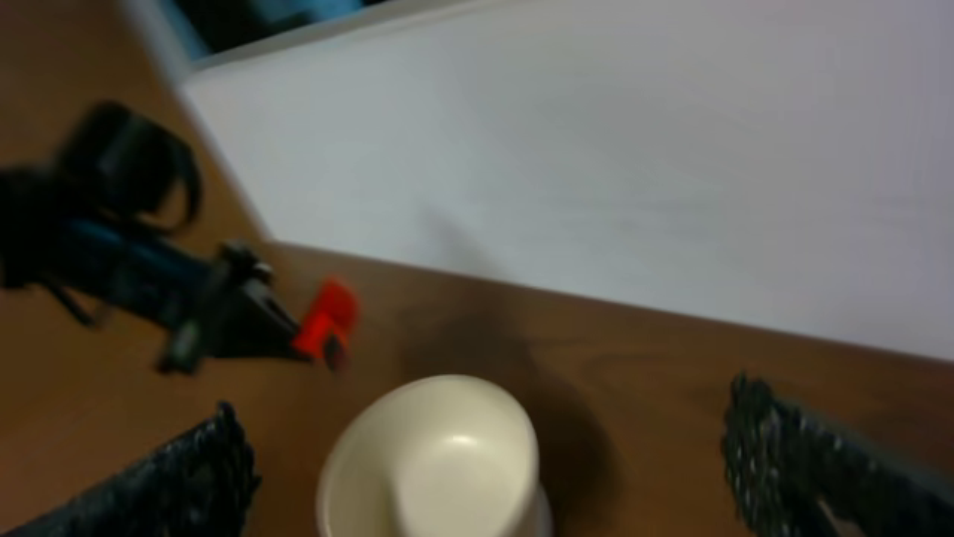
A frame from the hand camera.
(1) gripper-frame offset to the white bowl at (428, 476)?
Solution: left by 4.0 cm, then down by 27.3 cm, then forward by 23.7 cm
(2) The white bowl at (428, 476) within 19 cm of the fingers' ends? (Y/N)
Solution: N
